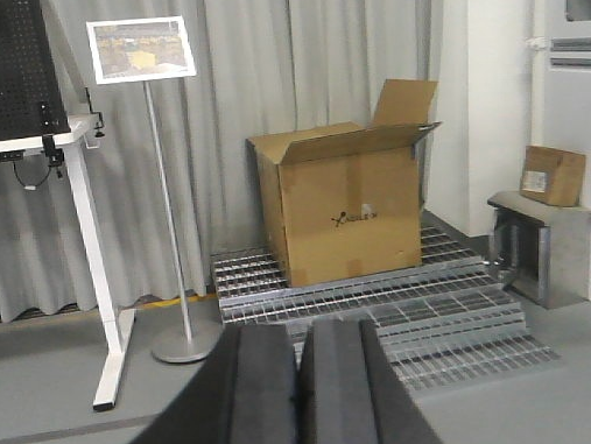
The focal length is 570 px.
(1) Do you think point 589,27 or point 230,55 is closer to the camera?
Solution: Point 589,27
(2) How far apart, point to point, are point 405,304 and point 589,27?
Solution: ~112 centimetres
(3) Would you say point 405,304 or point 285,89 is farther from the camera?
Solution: Point 285,89
